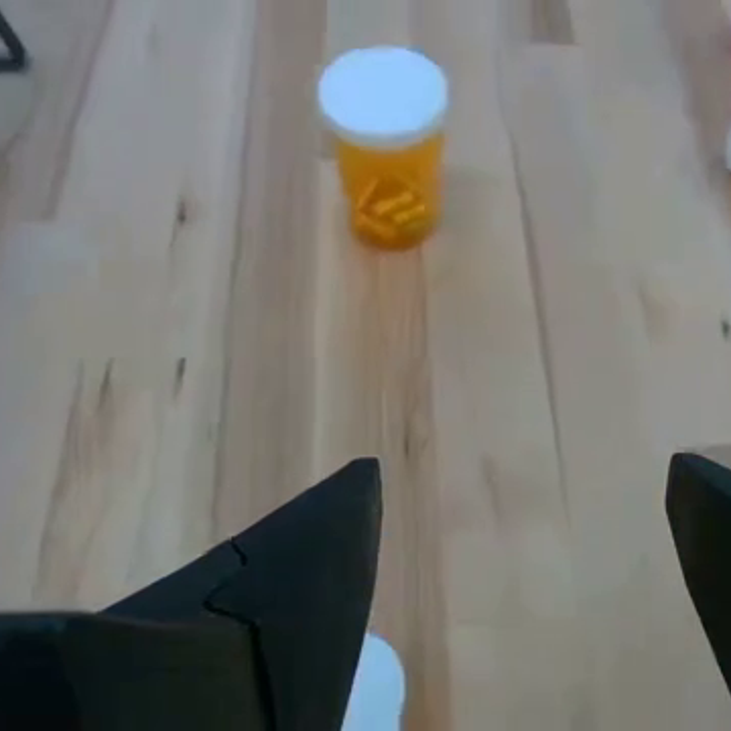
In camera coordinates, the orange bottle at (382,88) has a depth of 23 cm.
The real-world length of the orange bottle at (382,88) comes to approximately 8 cm.
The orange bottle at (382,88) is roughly 4 cm across.
